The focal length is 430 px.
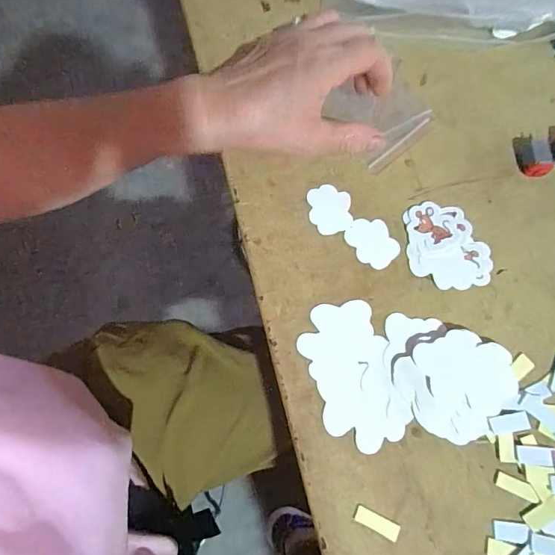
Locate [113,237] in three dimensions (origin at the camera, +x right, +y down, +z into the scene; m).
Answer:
(-0.442, -0.108, 1.146)

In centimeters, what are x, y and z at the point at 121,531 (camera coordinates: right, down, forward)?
(-12.3, 19.9, 33.5)

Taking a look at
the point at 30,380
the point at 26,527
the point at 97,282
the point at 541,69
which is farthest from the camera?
the point at 97,282

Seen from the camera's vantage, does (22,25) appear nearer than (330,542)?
No

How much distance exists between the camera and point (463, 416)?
295mm

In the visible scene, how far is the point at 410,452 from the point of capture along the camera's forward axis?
0.959 ft

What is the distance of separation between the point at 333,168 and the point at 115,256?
0.907 metres

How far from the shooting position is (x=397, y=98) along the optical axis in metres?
0.384

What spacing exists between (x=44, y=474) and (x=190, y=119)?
24.7 centimetres

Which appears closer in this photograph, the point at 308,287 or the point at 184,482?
the point at 308,287

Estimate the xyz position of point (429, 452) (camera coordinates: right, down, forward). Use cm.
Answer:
(10.0, 11.6, 29.2)

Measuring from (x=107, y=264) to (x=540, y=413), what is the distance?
103.6cm

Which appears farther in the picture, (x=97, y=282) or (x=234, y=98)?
(x=97, y=282)

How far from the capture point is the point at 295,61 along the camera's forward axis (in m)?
0.286

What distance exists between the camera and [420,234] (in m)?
0.339

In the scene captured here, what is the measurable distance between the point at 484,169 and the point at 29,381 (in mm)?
404

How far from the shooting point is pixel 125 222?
1.165m

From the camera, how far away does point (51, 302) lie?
41.56 inches

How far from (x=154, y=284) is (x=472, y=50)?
895 mm

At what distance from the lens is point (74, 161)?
0.311m

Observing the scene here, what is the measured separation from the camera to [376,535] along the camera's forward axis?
0.276 meters

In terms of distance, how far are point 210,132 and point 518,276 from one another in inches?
9.85

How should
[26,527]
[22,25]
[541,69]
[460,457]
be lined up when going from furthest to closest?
[22,25] → [541,69] → [460,457] → [26,527]
